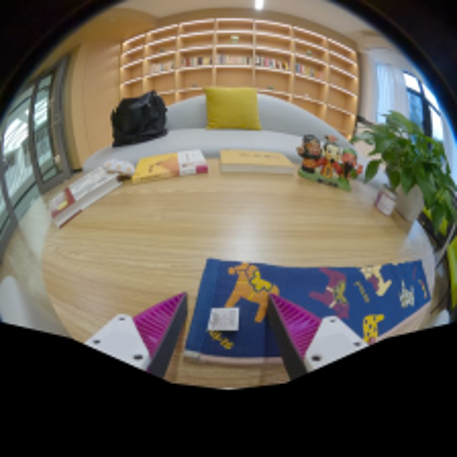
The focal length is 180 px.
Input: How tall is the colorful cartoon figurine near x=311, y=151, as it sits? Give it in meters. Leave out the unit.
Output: 0.115
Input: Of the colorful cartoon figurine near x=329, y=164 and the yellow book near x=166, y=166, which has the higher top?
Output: colorful cartoon figurine
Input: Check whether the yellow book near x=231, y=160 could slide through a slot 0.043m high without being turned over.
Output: yes
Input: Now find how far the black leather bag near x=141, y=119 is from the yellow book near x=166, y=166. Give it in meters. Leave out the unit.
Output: 0.687
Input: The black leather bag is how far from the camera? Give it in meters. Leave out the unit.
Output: 0.807
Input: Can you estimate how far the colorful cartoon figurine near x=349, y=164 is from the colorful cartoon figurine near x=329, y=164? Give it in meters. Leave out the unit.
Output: 0.065
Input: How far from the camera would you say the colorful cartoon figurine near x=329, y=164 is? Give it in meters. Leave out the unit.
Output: 0.430
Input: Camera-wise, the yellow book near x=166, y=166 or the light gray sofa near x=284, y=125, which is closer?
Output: yellow book
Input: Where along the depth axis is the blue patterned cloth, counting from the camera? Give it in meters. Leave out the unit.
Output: 0.177
